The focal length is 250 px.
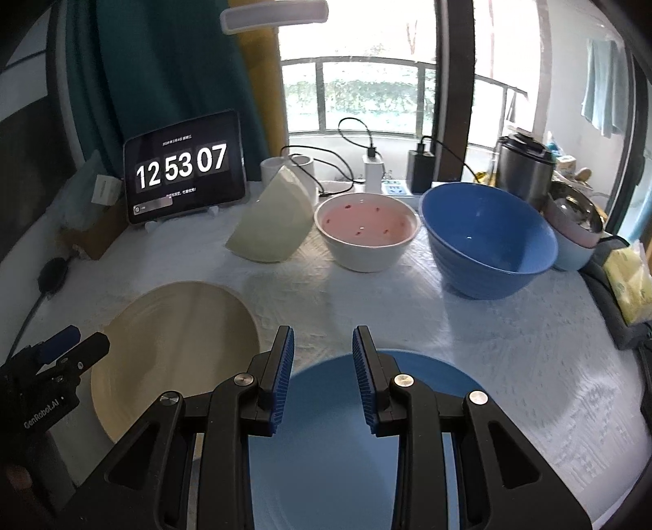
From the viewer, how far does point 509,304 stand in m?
0.232

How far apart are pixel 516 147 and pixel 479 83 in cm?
193.3

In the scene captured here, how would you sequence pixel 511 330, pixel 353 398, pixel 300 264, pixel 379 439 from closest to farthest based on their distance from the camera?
pixel 379 439 < pixel 353 398 < pixel 511 330 < pixel 300 264

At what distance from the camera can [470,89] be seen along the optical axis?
1.149 ft

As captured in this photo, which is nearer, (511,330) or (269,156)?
(511,330)

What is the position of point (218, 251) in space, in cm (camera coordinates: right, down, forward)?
(-14.5, -2.1, 32.7)

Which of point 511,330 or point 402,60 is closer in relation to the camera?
point 511,330

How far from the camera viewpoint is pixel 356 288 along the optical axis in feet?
0.888

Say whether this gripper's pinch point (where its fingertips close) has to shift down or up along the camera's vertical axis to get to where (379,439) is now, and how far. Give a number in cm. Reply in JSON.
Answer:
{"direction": "down", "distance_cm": 9.2}

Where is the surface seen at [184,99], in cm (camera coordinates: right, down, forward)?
(-26.7, -32.2, 35.0)

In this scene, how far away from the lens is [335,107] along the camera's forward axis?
1.611 m

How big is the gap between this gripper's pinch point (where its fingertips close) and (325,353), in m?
0.095

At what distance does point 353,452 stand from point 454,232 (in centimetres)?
27.0

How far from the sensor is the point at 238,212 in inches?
15.80

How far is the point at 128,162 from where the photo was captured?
343 millimetres

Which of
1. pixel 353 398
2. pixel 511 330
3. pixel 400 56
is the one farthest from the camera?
pixel 400 56

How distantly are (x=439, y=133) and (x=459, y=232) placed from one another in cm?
30.7

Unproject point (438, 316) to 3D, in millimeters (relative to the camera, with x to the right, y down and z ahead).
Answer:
(118, 51, 235)

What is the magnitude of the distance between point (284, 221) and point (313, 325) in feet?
0.349

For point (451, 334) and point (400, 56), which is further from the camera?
point (400, 56)

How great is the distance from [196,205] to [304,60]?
167.0 centimetres

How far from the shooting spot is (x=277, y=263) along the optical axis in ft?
1.004

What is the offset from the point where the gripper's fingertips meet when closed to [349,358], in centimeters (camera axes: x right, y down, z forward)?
(1.9, 3.2, 5.0)

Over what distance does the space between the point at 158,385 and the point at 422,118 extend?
2.094m

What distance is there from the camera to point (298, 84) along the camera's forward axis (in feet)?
4.868

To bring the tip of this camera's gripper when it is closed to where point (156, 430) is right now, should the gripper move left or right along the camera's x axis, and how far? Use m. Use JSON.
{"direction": "left", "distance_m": 0.051}

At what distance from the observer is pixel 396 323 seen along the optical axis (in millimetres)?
234
